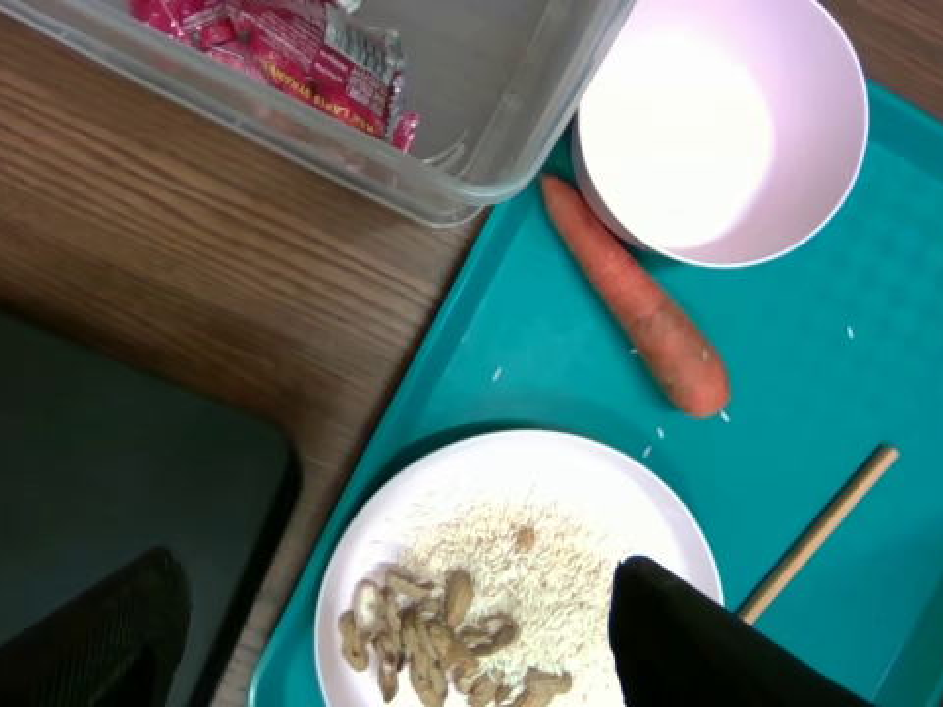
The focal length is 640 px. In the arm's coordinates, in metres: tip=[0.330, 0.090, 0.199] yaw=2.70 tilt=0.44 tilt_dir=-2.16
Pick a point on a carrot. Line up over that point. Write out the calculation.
Carrot: pixel (678, 352)
Going straight down, the gripper lands at: (369, 416)
Gap right in the picture ≈ 0.134 m
Gap up in the picture ≈ 0.032 m
Picture right, in the arm's axes = (cos(yaw), sin(yaw)) = (cos(2.70), sin(2.70)) = (-0.904, 0.427)
Picture up, in the arm's axes = (-sin(yaw), cos(yaw)) = (-0.427, -0.904)
Move = gap right × picture right + gap up × picture up = 0.134 × (-0.904, 0.427) + 0.032 × (-0.427, -0.904) = (-0.135, 0.028) m
Target = tip + move = (0.330, 0.090) + (-0.135, 0.028) = (0.195, 0.118) m
Distance to move = √((-0.135)² + 0.028²) = 0.138 m
Already lined up (within 0.02 m)? 0.138 ≥ 0.02, so no
